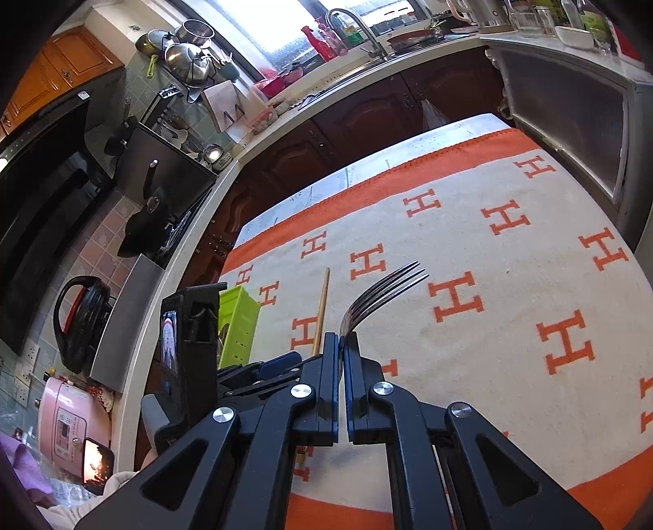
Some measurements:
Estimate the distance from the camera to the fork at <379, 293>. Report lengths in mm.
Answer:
124 mm.
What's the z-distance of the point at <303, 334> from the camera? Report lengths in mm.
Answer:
299 mm.
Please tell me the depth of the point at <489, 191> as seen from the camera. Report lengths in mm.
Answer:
255 mm.
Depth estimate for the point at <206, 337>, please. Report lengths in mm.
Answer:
139 mm.
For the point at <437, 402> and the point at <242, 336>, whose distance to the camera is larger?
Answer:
The point at <242, 336>.
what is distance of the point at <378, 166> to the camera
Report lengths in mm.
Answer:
433 mm.
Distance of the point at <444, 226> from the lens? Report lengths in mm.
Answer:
269 mm.
